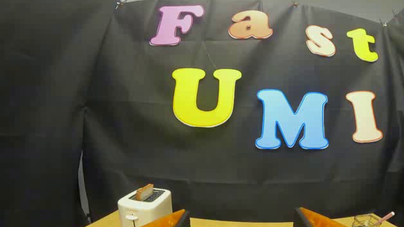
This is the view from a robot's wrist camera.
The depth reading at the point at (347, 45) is eight hundred eighty-three millimetres.
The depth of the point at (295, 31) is nine hundred thirty millimetres.
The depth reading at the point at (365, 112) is seven hundred ninety-four millimetres.
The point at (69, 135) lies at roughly eight hundred forty-five millimetres from the camera.
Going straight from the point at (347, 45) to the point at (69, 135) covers one thousand four hundred seventy-four millimetres.
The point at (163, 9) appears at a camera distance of one thousand forty-six millimetres.
